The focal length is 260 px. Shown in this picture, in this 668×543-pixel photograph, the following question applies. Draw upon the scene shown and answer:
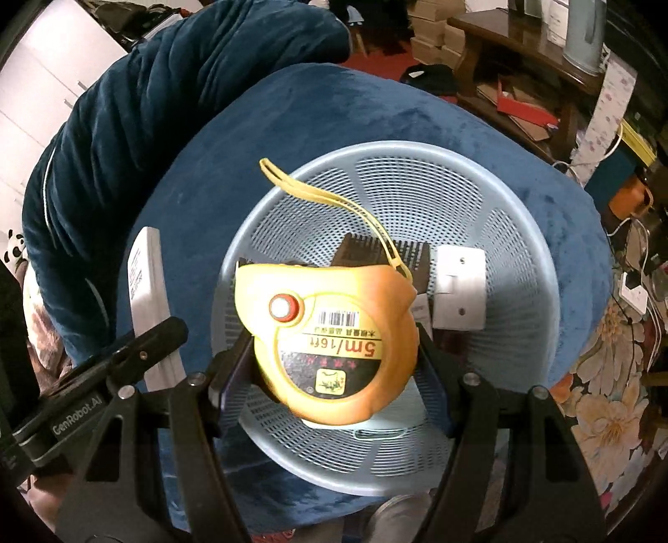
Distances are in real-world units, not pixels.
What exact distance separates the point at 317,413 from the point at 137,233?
608 millimetres

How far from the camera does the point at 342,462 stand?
0.144m

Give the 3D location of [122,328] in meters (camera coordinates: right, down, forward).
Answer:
(-0.437, 0.129, 0.401)

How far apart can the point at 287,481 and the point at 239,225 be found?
12.65 inches

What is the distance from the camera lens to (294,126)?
1.170ft

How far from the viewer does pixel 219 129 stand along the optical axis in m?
0.466

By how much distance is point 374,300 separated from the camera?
0.294 feet

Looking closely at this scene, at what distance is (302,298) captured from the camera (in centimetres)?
9.3

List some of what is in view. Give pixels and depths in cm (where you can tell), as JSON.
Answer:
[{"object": "floral cloth", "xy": [610, 397]}, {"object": "dark blue blanket", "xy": [146, 105], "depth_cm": 36.8}, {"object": "orange tape measure", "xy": [330, 334], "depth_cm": 9.0}, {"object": "round blue velvet cushion", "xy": [543, 201], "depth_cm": 18.6}, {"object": "remote", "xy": [150, 301], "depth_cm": 13.7}, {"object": "basket", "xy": [522, 334], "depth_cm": 12.7}]

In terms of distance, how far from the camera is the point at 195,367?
29.1 centimetres

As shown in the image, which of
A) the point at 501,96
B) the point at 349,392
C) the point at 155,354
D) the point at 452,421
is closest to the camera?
the point at 452,421

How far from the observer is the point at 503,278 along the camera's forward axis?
158 mm

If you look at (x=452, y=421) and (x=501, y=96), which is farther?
(x=501, y=96)

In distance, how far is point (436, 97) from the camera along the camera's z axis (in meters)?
0.327

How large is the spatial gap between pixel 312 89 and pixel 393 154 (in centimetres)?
31.4

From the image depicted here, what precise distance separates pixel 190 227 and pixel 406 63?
142.2 centimetres

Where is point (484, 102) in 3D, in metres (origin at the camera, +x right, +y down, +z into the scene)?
(0.615, -0.657, 0.728)

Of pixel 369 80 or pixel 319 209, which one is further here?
pixel 369 80
